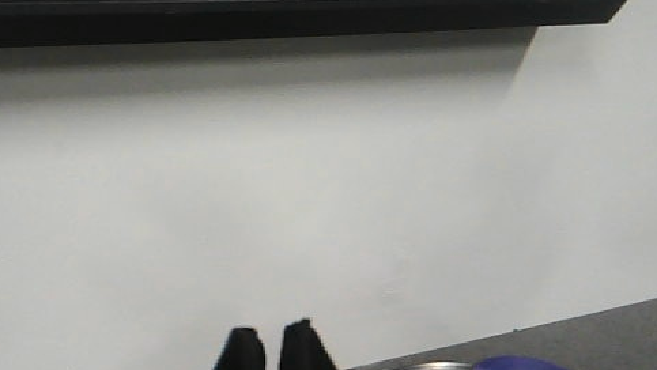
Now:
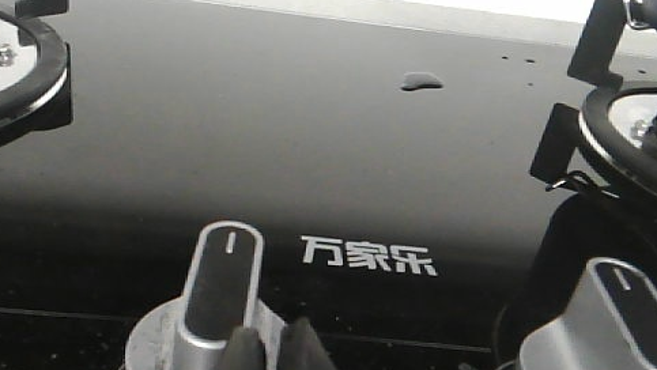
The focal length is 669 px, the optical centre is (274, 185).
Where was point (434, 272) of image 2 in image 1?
out of view
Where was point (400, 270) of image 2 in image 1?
out of view
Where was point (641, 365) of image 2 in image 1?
out of view
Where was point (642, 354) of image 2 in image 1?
out of view
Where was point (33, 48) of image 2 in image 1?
out of view
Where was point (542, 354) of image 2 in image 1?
out of view
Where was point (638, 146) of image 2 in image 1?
out of view
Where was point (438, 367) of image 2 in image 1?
out of view
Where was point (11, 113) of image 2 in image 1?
out of view
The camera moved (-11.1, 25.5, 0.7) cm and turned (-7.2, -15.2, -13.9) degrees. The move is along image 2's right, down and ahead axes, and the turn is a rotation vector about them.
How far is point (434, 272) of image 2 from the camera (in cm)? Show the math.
Same point in image 1: out of view, so can't triangulate
Depth by eye: about 23.0 cm
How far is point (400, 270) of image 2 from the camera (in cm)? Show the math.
Same point in image 1: out of view, so can't triangulate
Depth by eye: about 22.9 cm
